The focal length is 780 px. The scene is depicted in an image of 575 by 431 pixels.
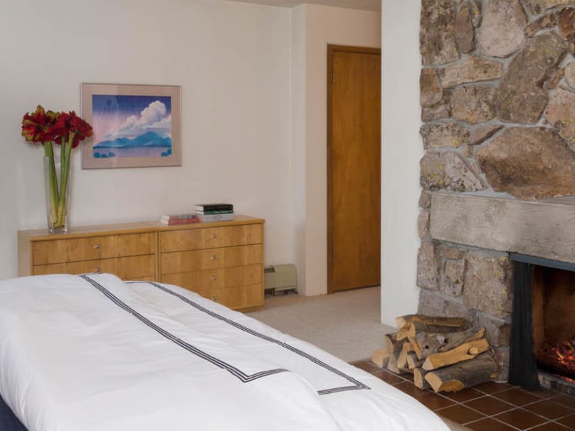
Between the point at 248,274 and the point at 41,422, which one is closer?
the point at 41,422

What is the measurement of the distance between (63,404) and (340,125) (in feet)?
16.1

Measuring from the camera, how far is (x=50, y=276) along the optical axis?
297cm

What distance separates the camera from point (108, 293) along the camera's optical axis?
8.95 ft

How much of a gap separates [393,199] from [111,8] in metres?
2.40

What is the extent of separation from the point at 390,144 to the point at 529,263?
1.37m

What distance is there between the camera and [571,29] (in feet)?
12.0

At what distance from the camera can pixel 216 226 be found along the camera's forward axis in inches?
223

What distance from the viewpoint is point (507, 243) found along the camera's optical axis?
4.05 m

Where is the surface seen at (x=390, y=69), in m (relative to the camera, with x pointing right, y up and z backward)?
(0.66, 0.92, -4.96)

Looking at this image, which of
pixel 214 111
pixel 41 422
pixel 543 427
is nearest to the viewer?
pixel 41 422

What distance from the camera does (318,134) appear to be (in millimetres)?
6252

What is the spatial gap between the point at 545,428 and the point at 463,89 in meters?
1.94

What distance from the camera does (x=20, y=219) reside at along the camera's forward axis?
17.6 feet

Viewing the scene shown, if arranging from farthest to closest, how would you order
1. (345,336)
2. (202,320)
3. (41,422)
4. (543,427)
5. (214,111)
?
1. (214,111)
2. (345,336)
3. (543,427)
4. (202,320)
5. (41,422)

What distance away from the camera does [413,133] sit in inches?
189

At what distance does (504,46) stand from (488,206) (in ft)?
2.77

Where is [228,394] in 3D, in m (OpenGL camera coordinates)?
(-0.13, -0.39, -1.67)

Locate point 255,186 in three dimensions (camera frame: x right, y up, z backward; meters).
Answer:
(-0.25, 0.23, -6.30)

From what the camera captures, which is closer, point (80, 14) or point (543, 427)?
point (543, 427)

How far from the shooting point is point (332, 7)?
621cm

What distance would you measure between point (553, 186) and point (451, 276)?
0.94m
